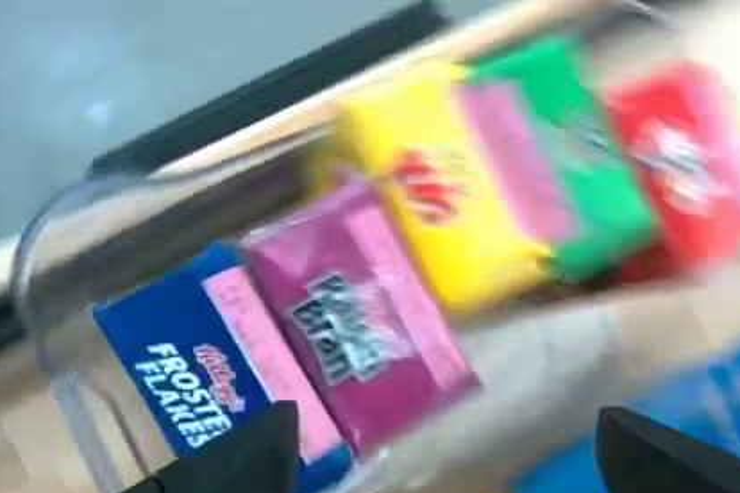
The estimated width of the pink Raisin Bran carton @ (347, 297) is 4.0 cm.
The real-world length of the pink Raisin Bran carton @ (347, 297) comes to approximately 6.5 cm.
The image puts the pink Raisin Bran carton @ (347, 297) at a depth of 15.5 cm.
